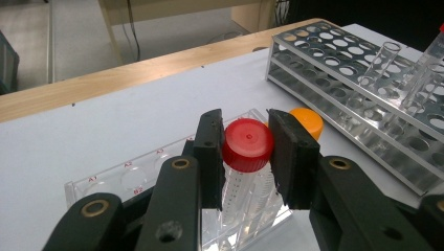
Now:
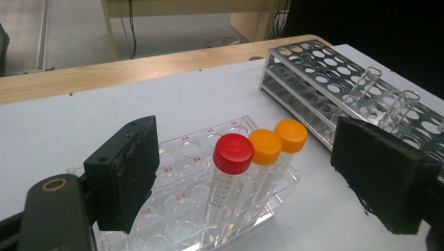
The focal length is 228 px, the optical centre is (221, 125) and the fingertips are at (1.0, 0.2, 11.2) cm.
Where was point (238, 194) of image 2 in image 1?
[250, 195]
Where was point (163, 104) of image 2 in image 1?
[166, 105]
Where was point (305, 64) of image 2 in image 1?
[312, 48]
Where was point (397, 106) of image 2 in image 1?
[420, 83]
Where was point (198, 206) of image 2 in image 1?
[207, 213]
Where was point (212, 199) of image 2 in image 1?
[222, 204]
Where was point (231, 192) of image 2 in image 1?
[244, 194]
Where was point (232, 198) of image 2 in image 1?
[245, 200]
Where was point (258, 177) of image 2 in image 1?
[271, 175]
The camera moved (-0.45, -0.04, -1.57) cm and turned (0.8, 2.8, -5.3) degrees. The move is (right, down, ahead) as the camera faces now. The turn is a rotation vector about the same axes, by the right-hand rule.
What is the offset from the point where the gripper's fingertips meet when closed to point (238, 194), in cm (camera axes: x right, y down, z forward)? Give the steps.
Same point in image 1: (250, 195)
Lens distortion: small
With the camera's turn undone = (250, 195) rotated by (-0.8, -2.8, 5.3) degrees = (232, 200)
Parallax in x = 232 - 238 = -6 px, too small to triangulate
Depth ≈ 16.0 cm
Right of the camera = (x - centre x) × depth / focal length = (238 - 221) × 16.0 / 228 = 1.2 cm
Down from the camera = (y - centre y) × depth / focal length = (194 - 125) × 16.0 / 228 = 4.8 cm
Offset = (right, down, depth) - fingertips = (1.2, 4.8, 16.0) - (1.0, 0.2, 11.2) = (0.2, 4.6, 4.8) cm
Would the fingertips close on that exact spot? no
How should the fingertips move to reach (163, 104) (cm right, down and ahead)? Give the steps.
Same point in image 1: (166, 105)
Lens distortion: small
With the camera's turn undone = (166, 105) rotated by (-0.8, -2.8, 5.3) degrees = (156, 102)
Parallax in x = 156 - 163 = -7 px, too small to triangulate
Depth ≈ 32.6 cm
Right of the camera = (x - centre x) × depth / focal length = (163 - 221) × 32.6 / 228 = -8.3 cm
Down from the camera = (y - centre y) × depth / focal length = (104 - 125) × 32.6 / 228 = -3.0 cm
Offset = (right, down, depth) - fingertips = (-8.3, -3.0, 32.6) - (1.0, 0.2, 11.2) = (-9.3, -3.2, 21.4) cm
Would the fingertips close on that exact spot? no
